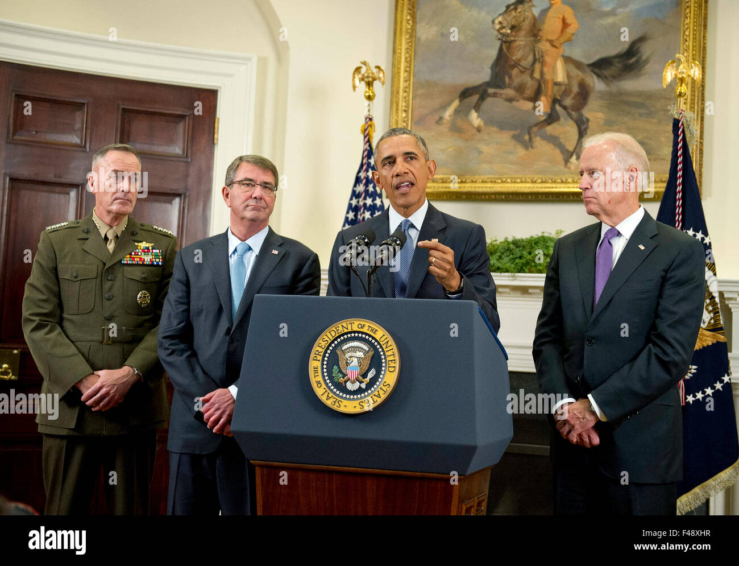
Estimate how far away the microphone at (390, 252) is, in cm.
184.5
